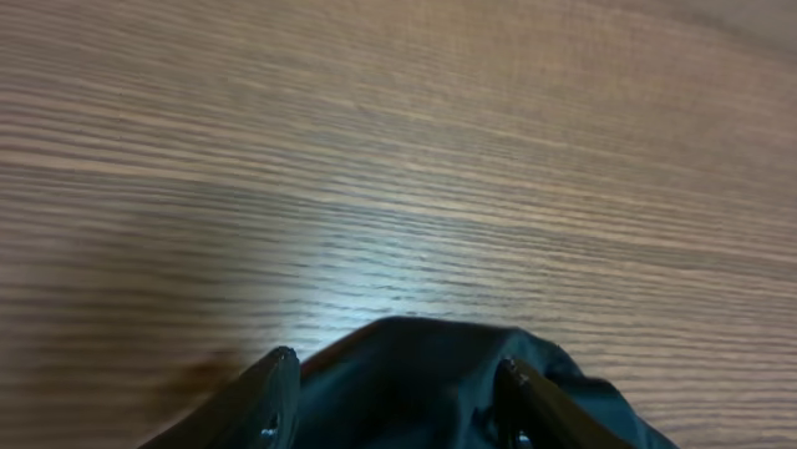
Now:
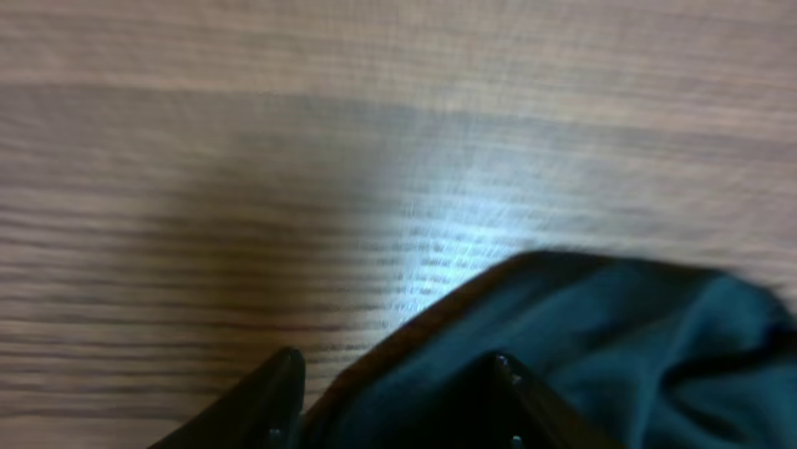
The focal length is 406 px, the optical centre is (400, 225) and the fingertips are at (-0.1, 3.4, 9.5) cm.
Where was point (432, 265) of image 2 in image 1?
[305, 329]
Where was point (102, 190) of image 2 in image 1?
out of view
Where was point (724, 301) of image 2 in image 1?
[519, 349]
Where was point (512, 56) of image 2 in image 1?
[377, 160]
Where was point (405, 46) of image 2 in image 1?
[292, 148]
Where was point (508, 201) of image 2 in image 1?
[371, 275]
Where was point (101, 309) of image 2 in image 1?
out of view
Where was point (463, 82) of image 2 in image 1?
[338, 178]
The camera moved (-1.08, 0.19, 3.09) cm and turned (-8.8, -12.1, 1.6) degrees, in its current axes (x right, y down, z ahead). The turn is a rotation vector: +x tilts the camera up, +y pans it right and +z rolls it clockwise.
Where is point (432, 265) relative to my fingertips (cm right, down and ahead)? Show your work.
Same point in image 1: (305, 329)
Lens distortion: small
Without the rotation = (305, 329) rotated by (8.8, 12.1, -1.6) degrees = (396, 264)
Disparity in x = 396 - 432 = -36 px
Pixels from centre = 396 - 400 = -4 px
Depth = (focal length * move right - pixels from centre * move ahead) / disparity = (406 * (-1.08) - (-4) * 3.09) / (-36) = (-438.48 - (-12.36)) / (-36) = -426.12 / (-36) = 11.8 cm
Right of the camera = (x - centre x) * depth / focal length = (432 - 400) * 11.8 / 406 = 0.9 cm
Down from the camera = (y - centre y) * depth / focal length = (265 - 225) * 11.8 / 406 = 1.2 cm
Offset = (right, down, depth) - fingertips = (0.9, 1.2, 11.8) - (-0.1, 3.4, 9.5) = (1.0, -2.2, 2.3) cm
Would the fingertips close on that exact spot? no
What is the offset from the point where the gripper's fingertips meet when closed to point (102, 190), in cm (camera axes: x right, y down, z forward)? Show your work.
Same point in image 1: out of view, so can't triangulate
Depth: about 10.9 cm
Right of the camera = (x - centre x) * depth / focal length = (102 - 400) * 10.9 / 406 = -8.0 cm
Down from the camera = (y - centre y) * depth / focal length = (190 - 225) * 10.9 / 406 = -0.9 cm
Offset = (right, down, depth) - fingertips = (-8.0, -0.9, 10.9) - (-0.1, 3.4, 9.5) = (-7.9, -4.3, 1.4) cm
Would the fingertips close on that exact spot? no
